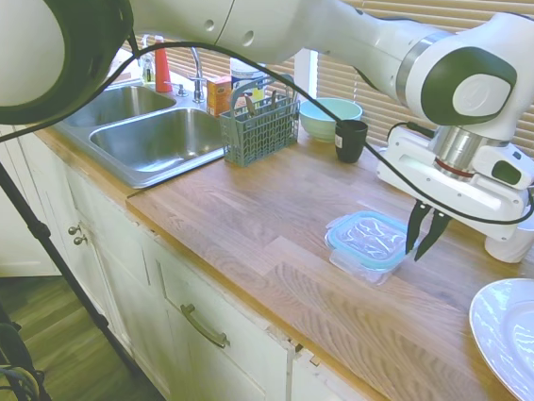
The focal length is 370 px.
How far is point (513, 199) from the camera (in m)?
0.446
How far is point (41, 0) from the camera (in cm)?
19.0
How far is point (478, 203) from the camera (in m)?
0.477
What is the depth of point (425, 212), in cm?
53.5
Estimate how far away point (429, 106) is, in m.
0.385
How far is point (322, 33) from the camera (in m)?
0.417
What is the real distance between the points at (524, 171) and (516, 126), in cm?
5.4
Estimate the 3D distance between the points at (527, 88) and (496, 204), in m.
0.145
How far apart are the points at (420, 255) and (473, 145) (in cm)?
19.3
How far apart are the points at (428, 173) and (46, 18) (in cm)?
46.8
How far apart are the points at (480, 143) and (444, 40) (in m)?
0.137
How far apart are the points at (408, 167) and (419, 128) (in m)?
0.056
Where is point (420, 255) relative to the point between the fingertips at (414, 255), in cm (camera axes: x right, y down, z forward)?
0.2, -0.4, -1.8
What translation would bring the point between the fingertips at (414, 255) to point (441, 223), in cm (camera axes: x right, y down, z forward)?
1.8, -5.6, -5.1
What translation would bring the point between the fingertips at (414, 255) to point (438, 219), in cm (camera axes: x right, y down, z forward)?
1.5, -6.2, -5.0
